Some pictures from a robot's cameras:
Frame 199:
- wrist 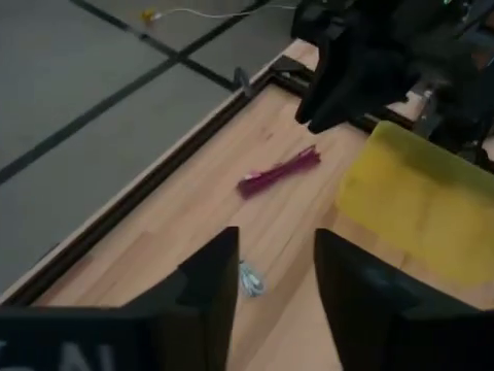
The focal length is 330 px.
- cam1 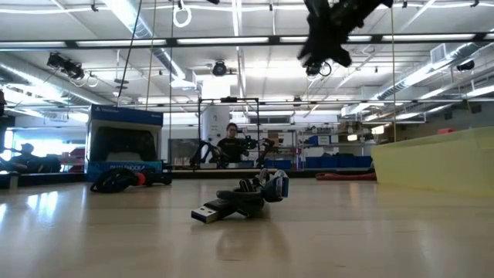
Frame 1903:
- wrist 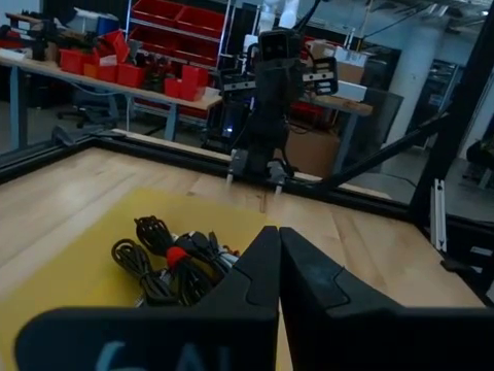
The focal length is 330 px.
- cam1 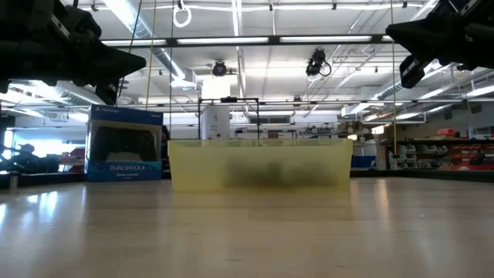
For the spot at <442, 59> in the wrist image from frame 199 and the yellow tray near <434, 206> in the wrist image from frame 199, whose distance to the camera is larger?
The yellow tray near <434, 206> in the wrist image from frame 199
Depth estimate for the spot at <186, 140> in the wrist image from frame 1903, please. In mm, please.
Around 3829 mm
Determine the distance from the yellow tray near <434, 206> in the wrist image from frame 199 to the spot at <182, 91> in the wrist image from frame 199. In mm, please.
Around 1663 mm
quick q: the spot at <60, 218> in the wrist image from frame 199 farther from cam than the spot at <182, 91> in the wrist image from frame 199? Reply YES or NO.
NO
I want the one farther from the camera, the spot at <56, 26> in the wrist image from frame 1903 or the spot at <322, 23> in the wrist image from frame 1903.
The spot at <322, 23> in the wrist image from frame 1903
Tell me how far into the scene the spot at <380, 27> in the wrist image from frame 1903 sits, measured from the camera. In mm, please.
Around 4883 mm
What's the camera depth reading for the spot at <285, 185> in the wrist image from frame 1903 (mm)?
Around 734 mm
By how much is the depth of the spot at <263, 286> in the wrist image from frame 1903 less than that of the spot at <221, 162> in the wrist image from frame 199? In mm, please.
530 mm
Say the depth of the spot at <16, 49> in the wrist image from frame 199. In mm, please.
Around 2067 mm
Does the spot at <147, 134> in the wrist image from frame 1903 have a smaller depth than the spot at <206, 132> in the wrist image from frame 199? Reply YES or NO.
NO
